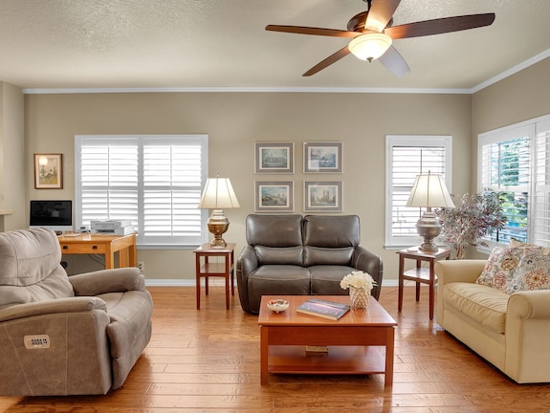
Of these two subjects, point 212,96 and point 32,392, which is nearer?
point 32,392

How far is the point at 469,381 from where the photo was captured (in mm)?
2345

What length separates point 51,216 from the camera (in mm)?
4400

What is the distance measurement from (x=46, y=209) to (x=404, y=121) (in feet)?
15.9

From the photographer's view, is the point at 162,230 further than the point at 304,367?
Yes

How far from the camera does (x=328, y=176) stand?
4675 millimetres

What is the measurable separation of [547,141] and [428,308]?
209cm

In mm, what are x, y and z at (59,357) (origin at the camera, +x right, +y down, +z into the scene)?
(-1277, 894, 2024)

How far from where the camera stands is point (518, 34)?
10.1ft

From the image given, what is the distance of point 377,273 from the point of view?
355cm

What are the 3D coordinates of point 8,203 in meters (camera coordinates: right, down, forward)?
(-3.39, -0.04, 4.35)

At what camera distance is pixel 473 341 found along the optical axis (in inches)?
106

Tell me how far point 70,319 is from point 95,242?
206cm

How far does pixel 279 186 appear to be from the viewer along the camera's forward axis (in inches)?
183

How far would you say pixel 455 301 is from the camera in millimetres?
2906

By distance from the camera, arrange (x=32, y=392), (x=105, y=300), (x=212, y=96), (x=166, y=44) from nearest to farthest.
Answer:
(x=32, y=392) < (x=105, y=300) < (x=166, y=44) < (x=212, y=96)

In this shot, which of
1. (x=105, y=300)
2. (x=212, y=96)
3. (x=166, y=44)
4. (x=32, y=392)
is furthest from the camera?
(x=212, y=96)

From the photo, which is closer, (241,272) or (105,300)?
(105,300)

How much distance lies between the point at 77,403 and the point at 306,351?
4.94 ft

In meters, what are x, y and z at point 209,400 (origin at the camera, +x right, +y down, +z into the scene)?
(-0.40, 1.20, 2.12)

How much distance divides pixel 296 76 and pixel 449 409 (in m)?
3.58

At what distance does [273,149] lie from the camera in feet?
15.2

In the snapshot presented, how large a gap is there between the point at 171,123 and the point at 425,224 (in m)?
3.41
